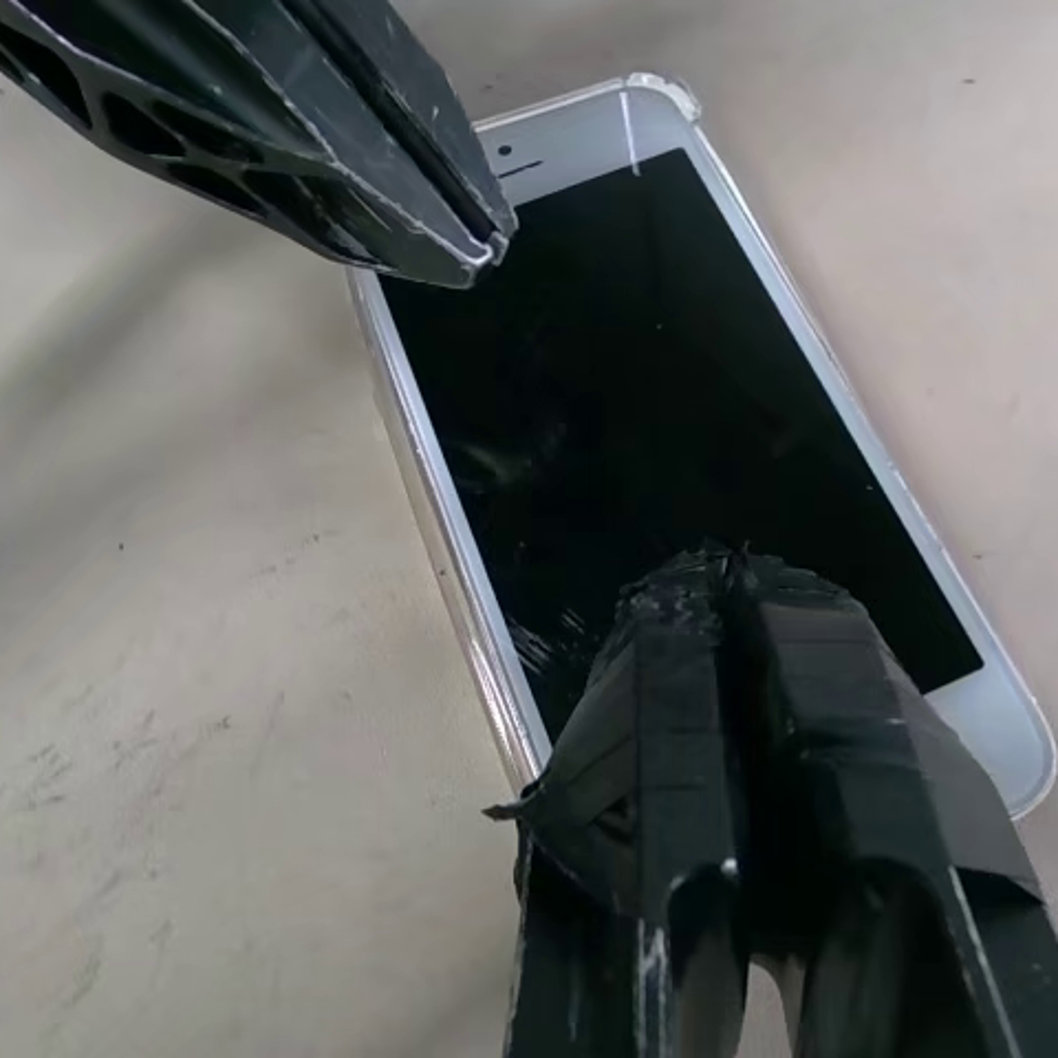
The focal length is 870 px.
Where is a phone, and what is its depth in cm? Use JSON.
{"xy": [633, 397], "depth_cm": 12.7}
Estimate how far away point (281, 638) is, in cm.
12.6
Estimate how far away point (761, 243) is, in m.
0.138
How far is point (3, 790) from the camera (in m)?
0.121
